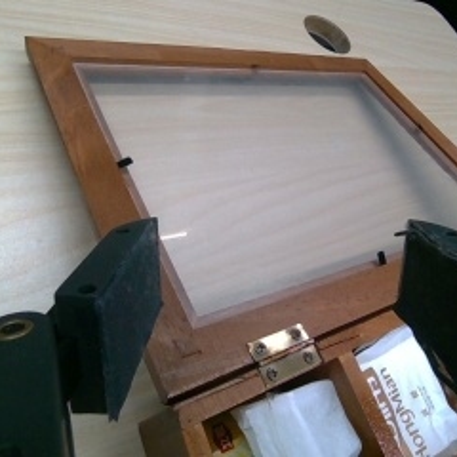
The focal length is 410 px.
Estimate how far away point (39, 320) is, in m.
0.07
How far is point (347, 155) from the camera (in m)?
0.30
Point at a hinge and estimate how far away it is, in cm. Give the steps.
Position in the image: (284, 355)
Endpoints: (275, 333), (295, 376)
Size in pixels = sqrt((295 - 275)**2 + (376 - 333)**2) = 47 px
Real size ~ 1.6 cm
Distance from the camera = focal length * real size / size in pixels = 410 * 1.6 / 47 = 14.0 cm
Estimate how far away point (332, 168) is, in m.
0.28
